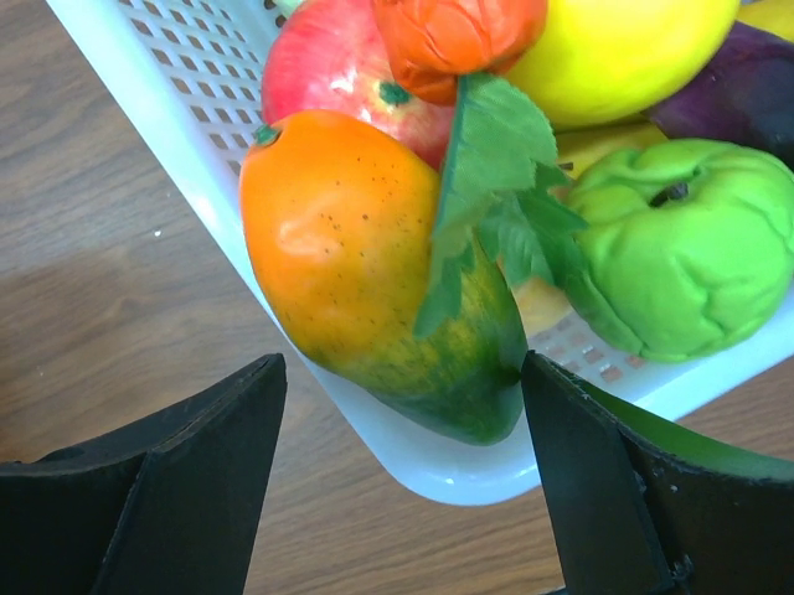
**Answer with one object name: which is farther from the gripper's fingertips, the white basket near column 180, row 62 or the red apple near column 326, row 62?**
The white basket

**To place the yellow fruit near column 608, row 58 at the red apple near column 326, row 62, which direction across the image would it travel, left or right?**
Left

